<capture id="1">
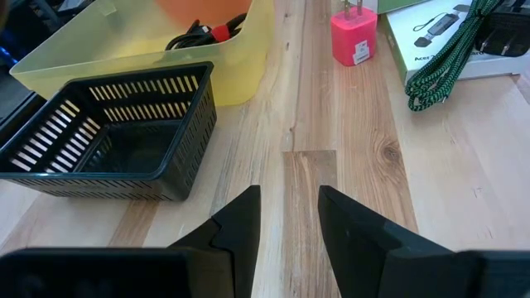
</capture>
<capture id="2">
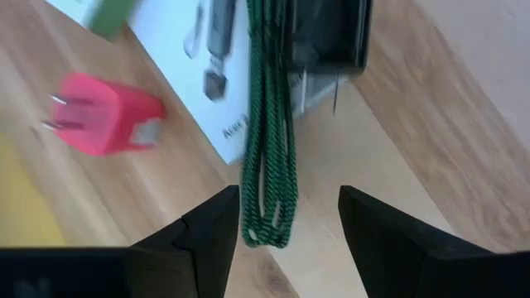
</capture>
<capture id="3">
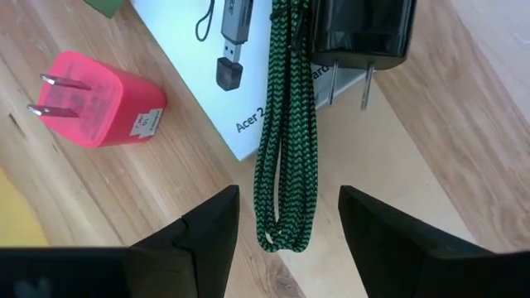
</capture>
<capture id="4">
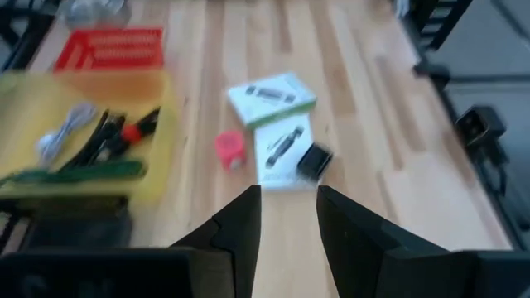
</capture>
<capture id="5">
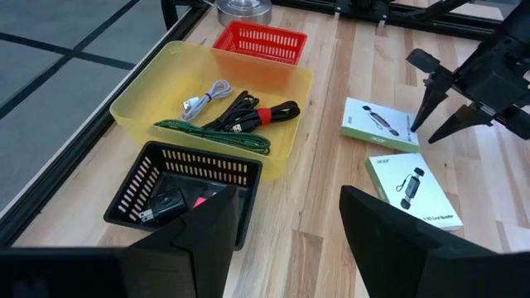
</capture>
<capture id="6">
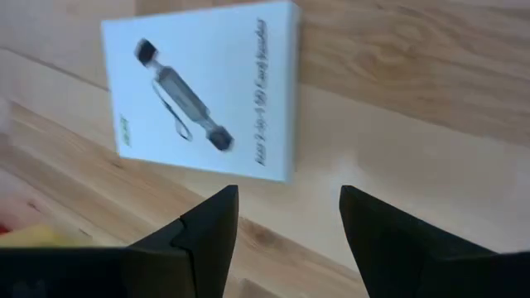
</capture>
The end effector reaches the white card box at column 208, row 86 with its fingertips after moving 4.1 cm left, 3.9 cm up and 4.6 cm forward.
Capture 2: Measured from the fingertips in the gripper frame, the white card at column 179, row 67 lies 5.5 cm left, 4.9 cm up and 4.5 cm forward.
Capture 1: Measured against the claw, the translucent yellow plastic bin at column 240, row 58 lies left.
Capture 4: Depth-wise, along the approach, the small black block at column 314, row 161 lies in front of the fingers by 21.3 cm.
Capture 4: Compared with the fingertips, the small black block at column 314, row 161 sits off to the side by 4.8 cm right.
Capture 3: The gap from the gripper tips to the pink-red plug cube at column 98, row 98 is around 8.8 cm.
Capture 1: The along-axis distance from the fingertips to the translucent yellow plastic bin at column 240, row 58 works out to 13.6 cm.
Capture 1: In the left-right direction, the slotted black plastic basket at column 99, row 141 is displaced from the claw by 17.5 cm left.
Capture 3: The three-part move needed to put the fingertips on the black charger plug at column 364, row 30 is 2.1 cm right, 6.3 cm up and 0.4 cm back.
